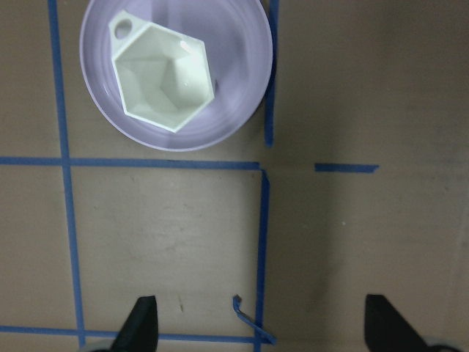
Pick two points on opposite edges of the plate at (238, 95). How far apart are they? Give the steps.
True size ≈ 19.7 cm
Edges: (83, 75), (270, 75)
Size in pixels = 270 - 83 = 187 px
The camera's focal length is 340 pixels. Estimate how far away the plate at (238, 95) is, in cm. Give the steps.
Depth = focal length · true size / size in pixels = 340 · 19.7 / 187 = 35.8 cm
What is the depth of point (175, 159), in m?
0.401
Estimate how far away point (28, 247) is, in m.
0.435
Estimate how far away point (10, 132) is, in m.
0.400
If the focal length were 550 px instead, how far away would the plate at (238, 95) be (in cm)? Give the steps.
Depth = focal length · true size / size in pixels = 550 · 19.7 / 187 = 57.9 cm
